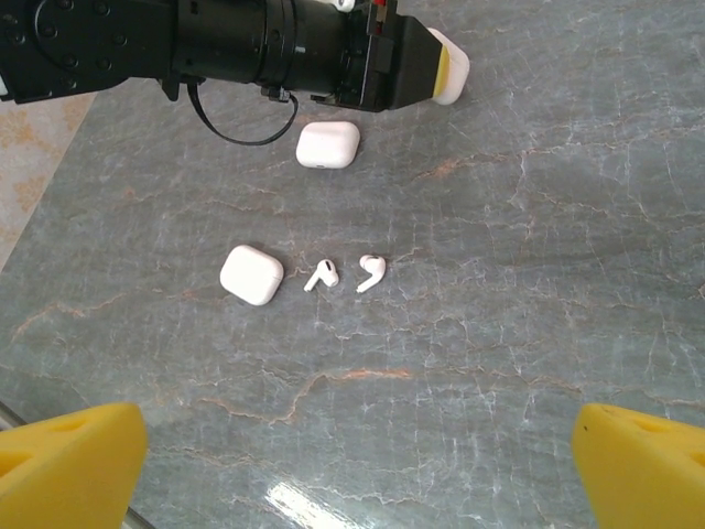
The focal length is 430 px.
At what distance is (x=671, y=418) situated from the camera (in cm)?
24.6

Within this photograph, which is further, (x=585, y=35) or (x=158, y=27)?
(x=585, y=35)

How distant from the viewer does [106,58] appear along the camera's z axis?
0.202m

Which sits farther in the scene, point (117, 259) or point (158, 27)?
point (117, 259)

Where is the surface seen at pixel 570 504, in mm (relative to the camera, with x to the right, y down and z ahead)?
(126, 143, 251)

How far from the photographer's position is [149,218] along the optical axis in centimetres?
48.2

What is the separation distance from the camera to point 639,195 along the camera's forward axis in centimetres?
29.1

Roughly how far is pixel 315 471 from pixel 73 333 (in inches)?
13.02

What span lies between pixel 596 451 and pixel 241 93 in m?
0.497

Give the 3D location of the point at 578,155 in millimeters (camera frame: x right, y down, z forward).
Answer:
(164, -78, 316)

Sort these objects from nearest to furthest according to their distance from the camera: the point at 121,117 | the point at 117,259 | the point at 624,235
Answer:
the point at 624,235, the point at 117,259, the point at 121,117

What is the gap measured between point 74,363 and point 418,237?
388 mm

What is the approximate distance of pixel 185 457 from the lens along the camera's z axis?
36.4 cm

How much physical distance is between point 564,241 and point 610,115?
105mm

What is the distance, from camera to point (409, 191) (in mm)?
363

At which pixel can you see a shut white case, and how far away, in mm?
(251,274), 375 mm

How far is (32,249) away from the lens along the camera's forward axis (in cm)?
55.4

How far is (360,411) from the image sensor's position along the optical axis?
318 mm
